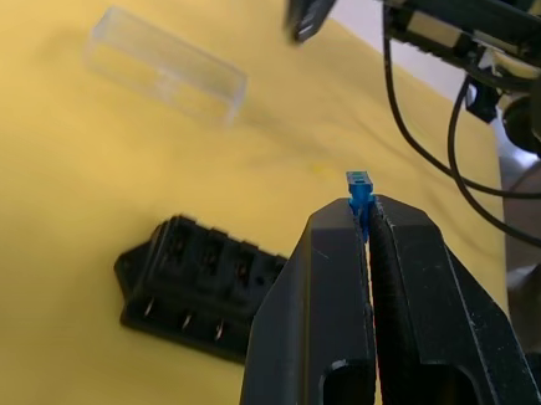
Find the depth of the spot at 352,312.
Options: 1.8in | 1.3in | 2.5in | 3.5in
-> 2.5in
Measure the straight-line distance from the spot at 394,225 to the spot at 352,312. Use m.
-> 0.019m
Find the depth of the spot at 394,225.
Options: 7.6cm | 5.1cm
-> 7.6cm
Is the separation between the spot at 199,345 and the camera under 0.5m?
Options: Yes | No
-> Yes
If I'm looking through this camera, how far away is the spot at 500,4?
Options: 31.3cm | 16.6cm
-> 16.6cm
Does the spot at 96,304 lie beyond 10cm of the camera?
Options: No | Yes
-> Yes
